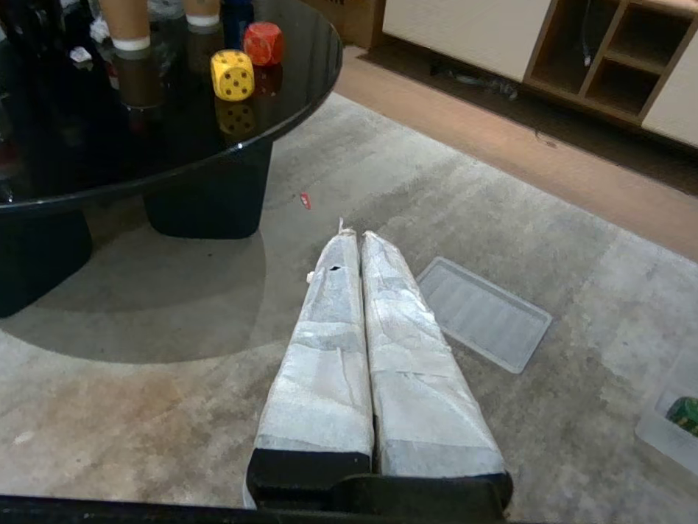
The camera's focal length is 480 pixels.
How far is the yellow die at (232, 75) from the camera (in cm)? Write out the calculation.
True size ≈ 6.7 cm
Edge pixels: (232, 49), (232, 101)
Apparent size = 101 − 49 = 52 px
Distance = focal length × true size ÷ apparent size = 480 × 6.7 ÷ 52 = 61.8 cm
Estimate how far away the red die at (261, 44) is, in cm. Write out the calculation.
True size ≈ 6.1 cm
Edge pixels: (243, 44), (283, 44)
Apparent size = 283 − 243 = 40 px
Distance = focal length × true size ÷ apparent size = 480 × 6.1 ÷ 40 = 73.2 cm
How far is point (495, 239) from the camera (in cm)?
114.6
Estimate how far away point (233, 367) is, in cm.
86.2
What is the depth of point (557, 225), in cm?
120.0
